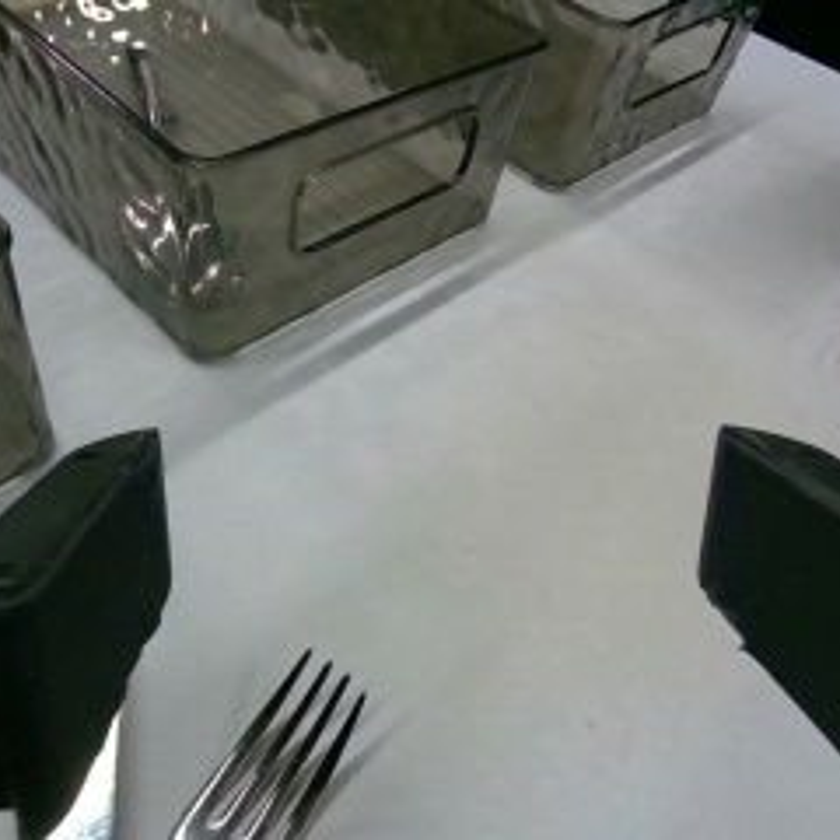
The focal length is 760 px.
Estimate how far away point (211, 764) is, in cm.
17.4
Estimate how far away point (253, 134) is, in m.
0.335
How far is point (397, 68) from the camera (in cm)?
32.3
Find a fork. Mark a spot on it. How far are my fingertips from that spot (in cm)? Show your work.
Where the fingertips would meet: at (442, 471), depth ≈ 11.4 cm
Fork: at (260, 778), depth ≈ 17.4 cm
Forward = object depth - fingertip depth = 17.4 - 11.4 = 6.0 cm
Right of the fingertips ≈ -3.6 cm
Down from the fingertips ≈ 7.5 cm
Straight-line distance = √(forward² + right² + down²) = √(6.0² + (-3.6)² + 7.5²) = 10.3 cm
